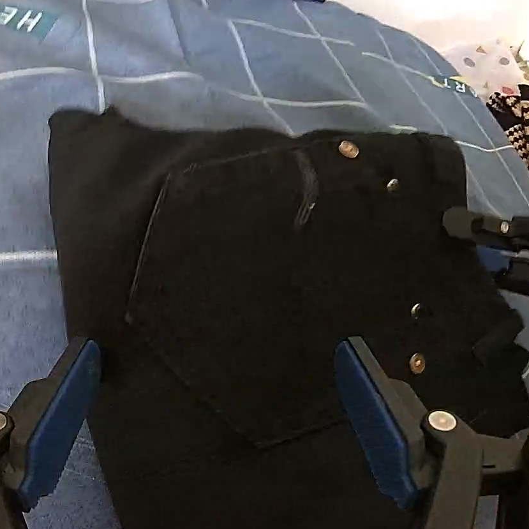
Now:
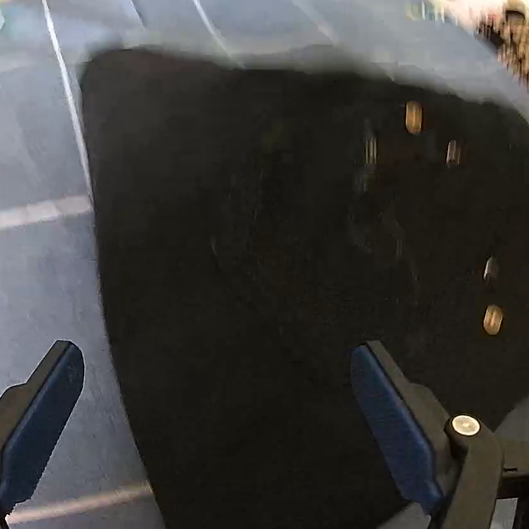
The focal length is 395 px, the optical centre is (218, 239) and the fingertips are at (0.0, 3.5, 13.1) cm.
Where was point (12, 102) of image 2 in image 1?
[39, 114]
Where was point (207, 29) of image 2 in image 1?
[245, 70]
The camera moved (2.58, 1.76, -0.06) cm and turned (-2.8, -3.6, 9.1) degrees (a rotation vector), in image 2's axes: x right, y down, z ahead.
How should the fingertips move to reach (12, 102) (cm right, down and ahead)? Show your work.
In image 1: (39, 114)
Lens distortion: too large to triangulate
Estimated depth ≈ 20.3 cm
Right of the camera ≈ -12.3 cm
Down from the camera ≈ -8.2 cm
Offset = (right, down, depth) − fingertips = (-12.3, -8.2, 20.3) − (0.0, 3.5, 13.1) = (-12.3, -11.7, 7.2) cm
Would closing now pinch that exact spot? no
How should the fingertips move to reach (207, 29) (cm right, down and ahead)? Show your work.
In image 1: (245, 70)
Lens distortion: too large to triangulate
Estimated depth ≈ 27.7 cm
Right of the camera ≈ -0.9 cm
Down from the camera ≈ -16.5 cm
Offset = (right, down, depth) − fingertips = (-0.9, -16.5, 27.7) − (0.0, 3.5, 13.1) = (-0.9, -20.0, 14.6) cm
Would closing now pinch that exact spot? no
